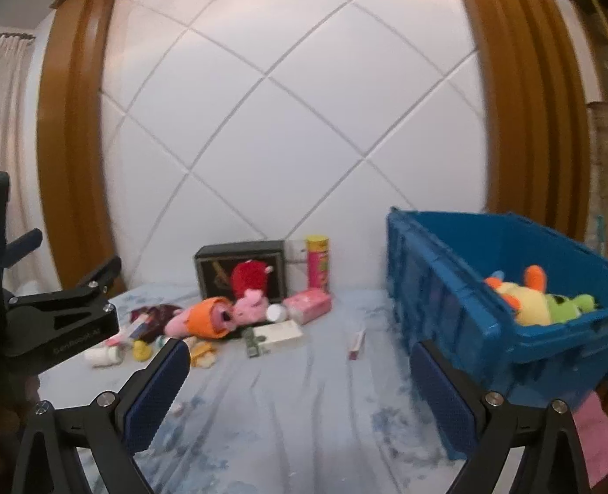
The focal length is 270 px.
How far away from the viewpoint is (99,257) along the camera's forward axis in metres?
0.893

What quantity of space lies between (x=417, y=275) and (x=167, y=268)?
3.102ft

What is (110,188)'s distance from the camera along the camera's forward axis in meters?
0.918

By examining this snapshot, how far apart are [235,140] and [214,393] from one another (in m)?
0.744

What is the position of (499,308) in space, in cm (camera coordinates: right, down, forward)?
(18.2, 5.4, 19.9)

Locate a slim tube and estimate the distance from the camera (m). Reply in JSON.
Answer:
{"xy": [357, 343], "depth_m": 0.590}

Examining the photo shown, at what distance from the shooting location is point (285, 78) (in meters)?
0.748

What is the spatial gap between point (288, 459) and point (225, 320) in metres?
0.344

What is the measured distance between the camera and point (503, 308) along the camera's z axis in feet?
0.626

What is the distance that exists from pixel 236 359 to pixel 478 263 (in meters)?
0.732

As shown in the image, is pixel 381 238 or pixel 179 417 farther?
pixel 381 238

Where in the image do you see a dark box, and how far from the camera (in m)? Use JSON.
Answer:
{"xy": [214, 270], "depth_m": 0.792}

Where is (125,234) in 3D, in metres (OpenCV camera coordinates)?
(-0.760, -0.062, 0.975)

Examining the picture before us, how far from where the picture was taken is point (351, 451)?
0.340 metres

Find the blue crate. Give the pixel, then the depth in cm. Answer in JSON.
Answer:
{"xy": [520, 340], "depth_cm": 16.7}

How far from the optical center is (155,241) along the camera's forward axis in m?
0.970

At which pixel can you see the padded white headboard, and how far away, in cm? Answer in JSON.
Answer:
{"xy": [288, 130], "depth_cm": 80.4}

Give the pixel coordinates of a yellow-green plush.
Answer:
(542, 300)

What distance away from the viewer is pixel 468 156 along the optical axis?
753 mm

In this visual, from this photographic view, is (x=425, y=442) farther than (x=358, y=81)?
No

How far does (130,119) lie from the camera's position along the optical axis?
824 mm
